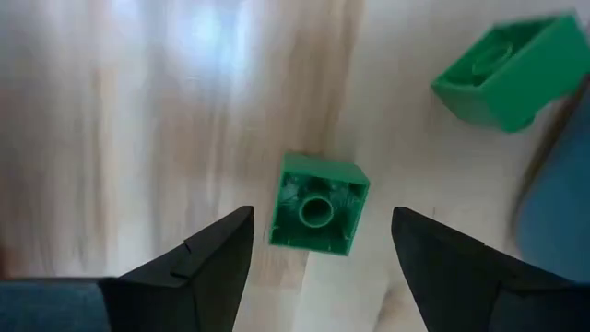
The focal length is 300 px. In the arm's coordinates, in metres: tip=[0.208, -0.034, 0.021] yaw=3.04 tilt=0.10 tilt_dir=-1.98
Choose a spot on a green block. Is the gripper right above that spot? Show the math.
Green block: at (523, 67)
Where the gripper would land: (325, 220)
Error right in the image ~ 0.055 m
Error up in the image ~ 0.053 m
Image right, in the arm's axes = (cos(yaw), sin(yaw)) = (cos(3.04), sin(3.04)) = (-0.995, 0.101)
Image up, in the arm's axes = (-sin(yaw), cos(yaw)) = (-0.101, -0.995)
Move = error right * image right + error up * image up = 0.055 * (-0.995, 0.101) + 0.053 * (-0.101, -0.995) = (-0.060, -0.047) m
Goal = tip + move = (0.208, -0.034) + (-0.060, -0.047) = (0.148, -0.081) m
Length of the move = sqrt((-0.060)**2 + (-0.047)**2) = 0.076 m
Lined up (within 0.02 m)? 0.076 >= 0.02, so no
